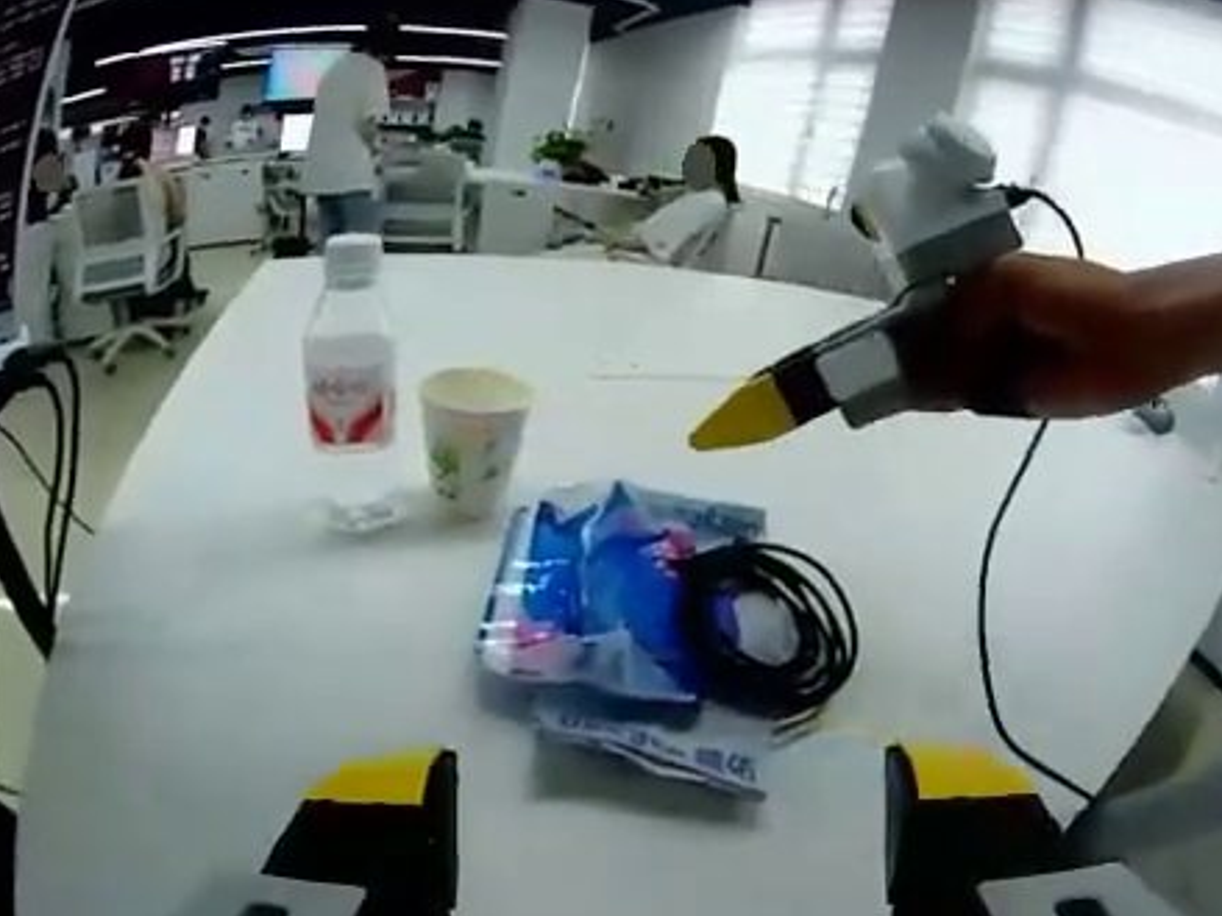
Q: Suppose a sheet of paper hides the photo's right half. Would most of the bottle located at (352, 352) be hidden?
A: no
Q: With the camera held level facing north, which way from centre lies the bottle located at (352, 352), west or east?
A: west
